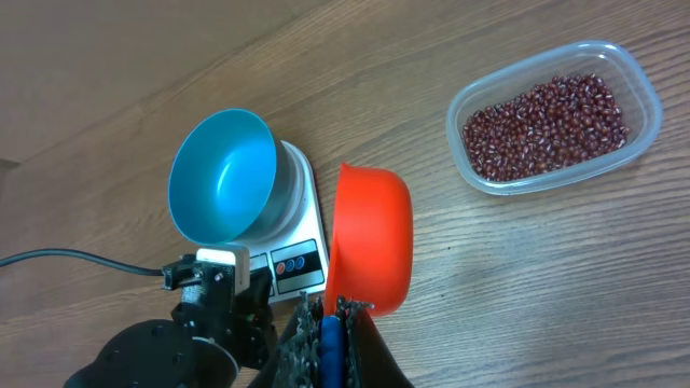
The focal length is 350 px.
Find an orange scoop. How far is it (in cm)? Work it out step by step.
Position in the image: (370, 271)
Endpoints: (332, 238), (412, 248)
Size in pixels = √((412 − 332)² + (248 − 238)²) = 81 px
Physical size ≈ 2.8 cm
Distance from the camera = focal length × physical size / size in pixels = 350 × 2.8 / 81 = 12.1 cm
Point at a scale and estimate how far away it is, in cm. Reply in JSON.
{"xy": [288, 251], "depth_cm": 44.4}
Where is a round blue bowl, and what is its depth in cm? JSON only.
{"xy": [231, 174], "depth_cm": 48.7}
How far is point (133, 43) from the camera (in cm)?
57.4
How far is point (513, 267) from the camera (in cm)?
35.2
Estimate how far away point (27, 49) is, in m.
0.55
